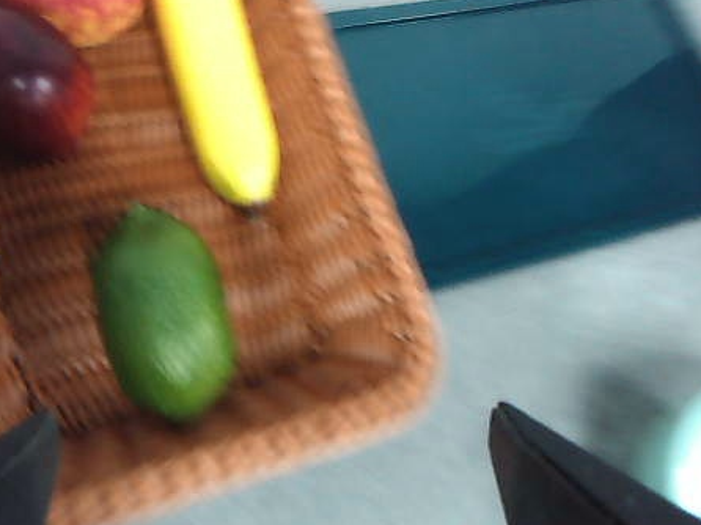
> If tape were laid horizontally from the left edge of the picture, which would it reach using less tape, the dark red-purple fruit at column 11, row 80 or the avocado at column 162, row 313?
The dark red-purple fruit
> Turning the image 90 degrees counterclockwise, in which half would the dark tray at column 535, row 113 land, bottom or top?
Top
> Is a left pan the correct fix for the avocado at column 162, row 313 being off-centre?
Yes
